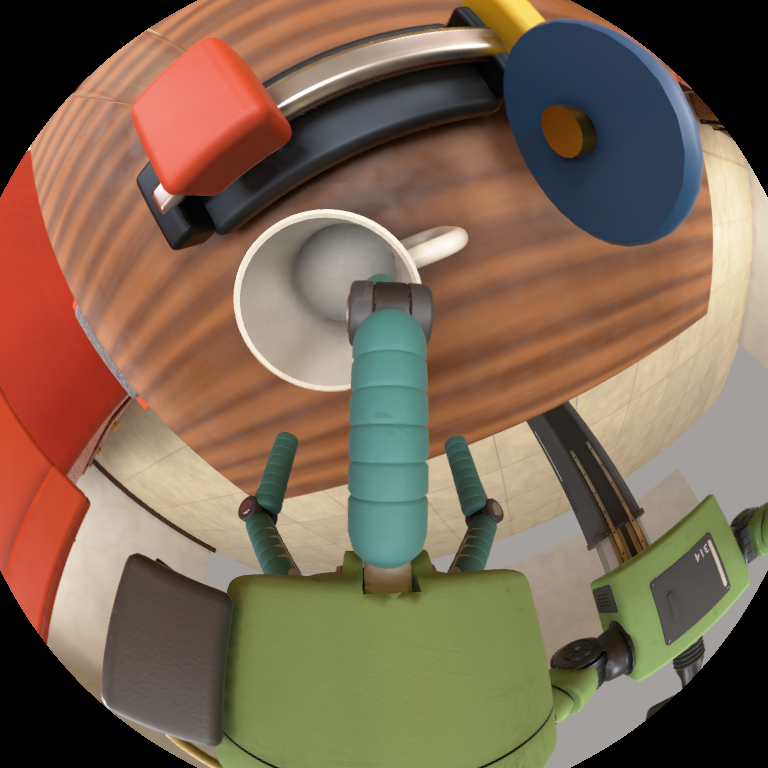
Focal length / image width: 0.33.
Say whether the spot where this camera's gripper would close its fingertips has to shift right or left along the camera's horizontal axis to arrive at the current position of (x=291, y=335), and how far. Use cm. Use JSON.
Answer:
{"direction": "left", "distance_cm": 5.4}

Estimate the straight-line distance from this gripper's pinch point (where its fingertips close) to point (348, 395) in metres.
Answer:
0.131

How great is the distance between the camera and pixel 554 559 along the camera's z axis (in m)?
3.435

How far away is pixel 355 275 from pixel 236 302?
0.340 feet

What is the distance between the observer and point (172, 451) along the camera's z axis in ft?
4.775

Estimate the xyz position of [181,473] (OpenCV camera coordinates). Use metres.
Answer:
(-1.730, 0.765, 1.626)

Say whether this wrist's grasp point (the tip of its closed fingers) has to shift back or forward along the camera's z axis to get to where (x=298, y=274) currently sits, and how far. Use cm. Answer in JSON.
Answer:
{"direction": "forward", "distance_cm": 5.0}

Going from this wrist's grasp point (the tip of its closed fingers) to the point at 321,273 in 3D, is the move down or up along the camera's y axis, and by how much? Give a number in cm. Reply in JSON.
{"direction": "up", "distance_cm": 9.5}

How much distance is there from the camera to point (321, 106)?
3.37 inches

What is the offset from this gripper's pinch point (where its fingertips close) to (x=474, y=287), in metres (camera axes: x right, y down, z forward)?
(0.081, -0.091, 0.066)

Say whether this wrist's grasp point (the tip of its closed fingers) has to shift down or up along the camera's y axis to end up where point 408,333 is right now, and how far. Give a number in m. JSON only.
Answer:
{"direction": "up", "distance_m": 0.018}

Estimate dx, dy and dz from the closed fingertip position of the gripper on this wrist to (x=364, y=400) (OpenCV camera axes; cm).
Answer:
(0.2, -0.7, -9.0)

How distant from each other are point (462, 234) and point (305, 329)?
0.388 ft

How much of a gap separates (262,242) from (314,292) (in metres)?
0.101

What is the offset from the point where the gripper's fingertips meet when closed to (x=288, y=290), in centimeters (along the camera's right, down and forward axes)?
(-6.4, -7.8, 3.9)

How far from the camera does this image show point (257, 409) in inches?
10.43

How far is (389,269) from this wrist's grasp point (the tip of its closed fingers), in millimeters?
110

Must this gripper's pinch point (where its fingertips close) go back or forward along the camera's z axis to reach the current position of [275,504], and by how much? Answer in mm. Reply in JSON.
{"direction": "back", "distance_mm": 27}

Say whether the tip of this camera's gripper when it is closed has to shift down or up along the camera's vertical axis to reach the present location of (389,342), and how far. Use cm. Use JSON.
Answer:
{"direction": "up", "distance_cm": 1.6}

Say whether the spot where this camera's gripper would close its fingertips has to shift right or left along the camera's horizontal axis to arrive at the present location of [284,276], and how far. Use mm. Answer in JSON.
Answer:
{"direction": "left", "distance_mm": 64}
